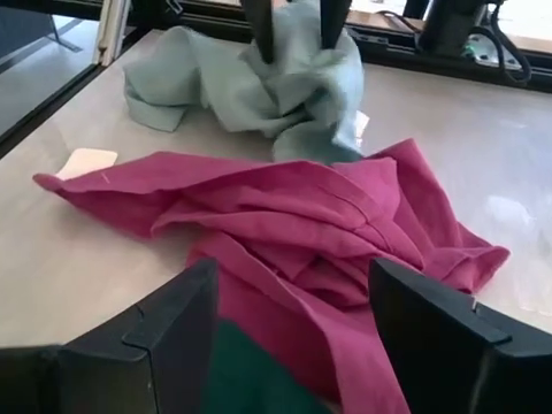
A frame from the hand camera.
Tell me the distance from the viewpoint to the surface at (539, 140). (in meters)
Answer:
About 0.353 metres.
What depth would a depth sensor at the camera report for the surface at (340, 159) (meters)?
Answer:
About 0.269 metres.
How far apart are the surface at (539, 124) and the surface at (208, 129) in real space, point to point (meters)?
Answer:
About 0.320 metres.
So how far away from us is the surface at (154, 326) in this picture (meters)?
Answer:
About 0.065 metres.
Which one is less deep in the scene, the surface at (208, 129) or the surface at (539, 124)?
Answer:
The surface at (208, 129).
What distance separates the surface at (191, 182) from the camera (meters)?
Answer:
About 0.221 metres.
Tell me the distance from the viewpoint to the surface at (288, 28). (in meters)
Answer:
About 0.281 metres.
